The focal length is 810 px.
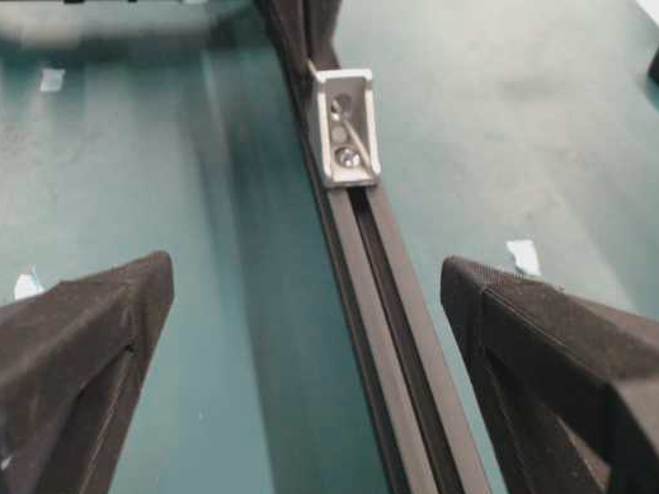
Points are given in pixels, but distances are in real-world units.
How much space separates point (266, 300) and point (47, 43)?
7.25 inches

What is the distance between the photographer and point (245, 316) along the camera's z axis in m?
0.260

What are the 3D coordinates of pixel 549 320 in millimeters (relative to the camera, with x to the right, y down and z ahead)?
(31, 10, 116)

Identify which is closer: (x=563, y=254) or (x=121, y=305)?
(x=121, y=305)

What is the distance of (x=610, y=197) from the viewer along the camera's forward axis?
325mm

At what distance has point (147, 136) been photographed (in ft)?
1.058

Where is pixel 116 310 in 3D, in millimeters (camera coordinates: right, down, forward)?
(-34, 10, 128)

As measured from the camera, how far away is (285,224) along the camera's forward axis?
0.962 ft

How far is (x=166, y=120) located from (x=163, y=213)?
0.058 meters

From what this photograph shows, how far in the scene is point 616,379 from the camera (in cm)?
9.4

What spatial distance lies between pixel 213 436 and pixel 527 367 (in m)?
0.133

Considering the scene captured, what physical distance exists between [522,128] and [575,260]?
0.263 feet

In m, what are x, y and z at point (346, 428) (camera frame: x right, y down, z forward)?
(0.005, 0.052, 0.234)

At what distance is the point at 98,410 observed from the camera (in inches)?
5.00

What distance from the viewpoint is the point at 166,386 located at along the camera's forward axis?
238mm

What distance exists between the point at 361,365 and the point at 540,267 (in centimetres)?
10.5

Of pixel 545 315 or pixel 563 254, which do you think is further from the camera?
pixel 563 254

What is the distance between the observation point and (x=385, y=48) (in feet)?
1.283

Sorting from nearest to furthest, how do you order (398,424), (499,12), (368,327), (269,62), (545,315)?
(545,315)
(398,424)
(368,327)
(269,62)
(499,12)

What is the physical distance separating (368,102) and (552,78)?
166mm

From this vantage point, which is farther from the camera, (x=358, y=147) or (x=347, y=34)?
(x=347, y=34)

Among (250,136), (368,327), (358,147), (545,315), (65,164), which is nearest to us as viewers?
(545,315)

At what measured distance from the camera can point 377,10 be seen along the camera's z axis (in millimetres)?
417
